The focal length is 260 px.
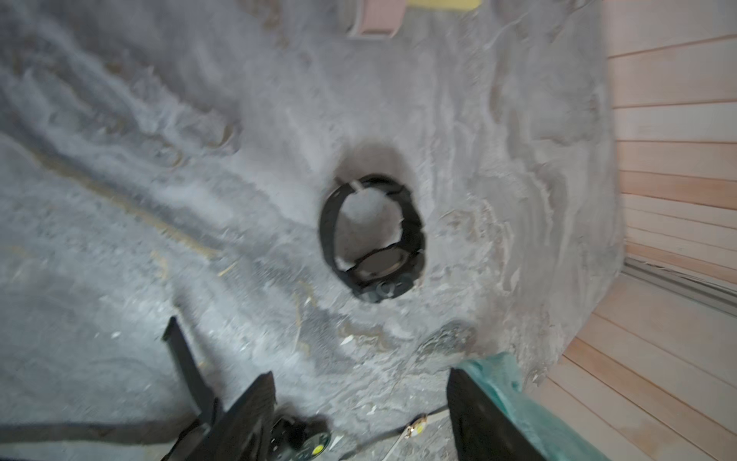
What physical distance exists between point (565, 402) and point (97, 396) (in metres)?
0.828

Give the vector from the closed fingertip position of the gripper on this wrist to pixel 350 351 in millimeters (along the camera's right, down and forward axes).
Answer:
(-11, 50, 144)

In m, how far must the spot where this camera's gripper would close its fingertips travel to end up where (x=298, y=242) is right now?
0.102

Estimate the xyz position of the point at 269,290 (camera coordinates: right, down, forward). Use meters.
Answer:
(-0.063, 0.035, 0.178)

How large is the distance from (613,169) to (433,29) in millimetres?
380

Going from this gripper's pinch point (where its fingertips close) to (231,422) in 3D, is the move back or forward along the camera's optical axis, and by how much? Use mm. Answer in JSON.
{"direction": "back", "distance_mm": 26}

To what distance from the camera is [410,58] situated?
0.168m

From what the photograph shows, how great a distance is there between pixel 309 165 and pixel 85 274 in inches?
4.87

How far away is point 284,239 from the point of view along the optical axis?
17.0 centimetres

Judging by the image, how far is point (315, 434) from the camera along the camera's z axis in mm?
241

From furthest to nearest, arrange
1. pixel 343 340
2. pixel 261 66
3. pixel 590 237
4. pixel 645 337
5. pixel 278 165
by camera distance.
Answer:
pixel 645 337, pixel 590 237, pixel 343 340, pixel 278 165, pixel 261 66

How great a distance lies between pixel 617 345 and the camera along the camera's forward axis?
1.919 ft

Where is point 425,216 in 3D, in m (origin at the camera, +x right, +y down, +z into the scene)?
(0.055, -0.015, 0.224)

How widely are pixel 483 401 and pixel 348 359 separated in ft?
0.608

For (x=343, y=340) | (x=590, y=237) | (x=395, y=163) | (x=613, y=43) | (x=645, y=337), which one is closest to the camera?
(x=395, y=163)

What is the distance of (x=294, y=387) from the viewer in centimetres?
22.2

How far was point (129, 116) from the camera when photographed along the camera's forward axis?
11.5 cm

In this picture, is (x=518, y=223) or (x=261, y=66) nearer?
(x=261, y=66)

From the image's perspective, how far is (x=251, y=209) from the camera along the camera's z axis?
15.4 cm

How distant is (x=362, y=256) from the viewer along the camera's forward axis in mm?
206

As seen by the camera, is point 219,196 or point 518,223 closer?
point 219,196

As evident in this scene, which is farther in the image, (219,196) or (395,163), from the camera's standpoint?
(395,163)

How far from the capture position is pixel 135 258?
0.135 m

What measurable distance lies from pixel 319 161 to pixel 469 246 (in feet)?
0.603

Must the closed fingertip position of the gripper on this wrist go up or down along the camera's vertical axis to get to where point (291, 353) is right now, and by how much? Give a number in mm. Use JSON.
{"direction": "down", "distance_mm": 38}

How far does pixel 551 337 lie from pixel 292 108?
59.4 cm

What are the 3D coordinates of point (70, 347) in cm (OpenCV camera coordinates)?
(-15.2, 5.5, 13.5)
